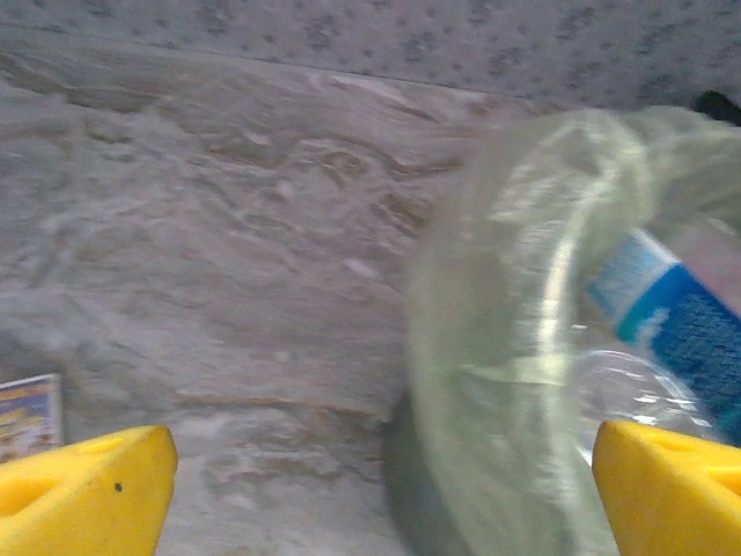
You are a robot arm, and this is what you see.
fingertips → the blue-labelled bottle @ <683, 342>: 14.5 centimetres
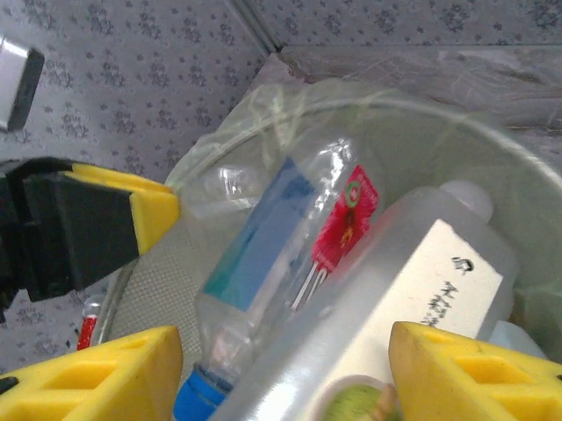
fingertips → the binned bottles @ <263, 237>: 8.5 centimetres
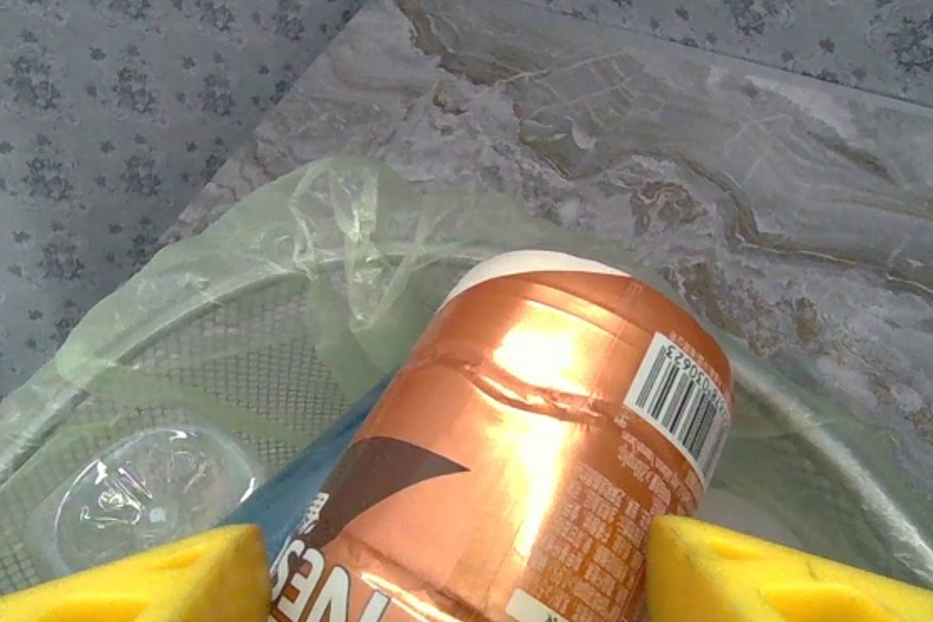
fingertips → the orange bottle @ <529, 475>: 1.7 centimetres
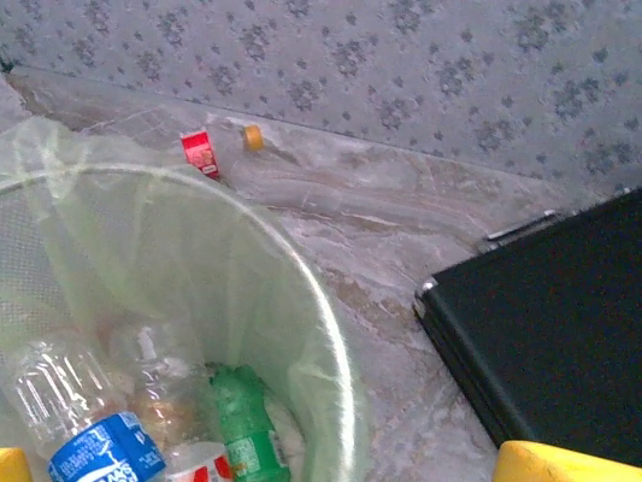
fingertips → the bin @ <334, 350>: 9.4 centimetres
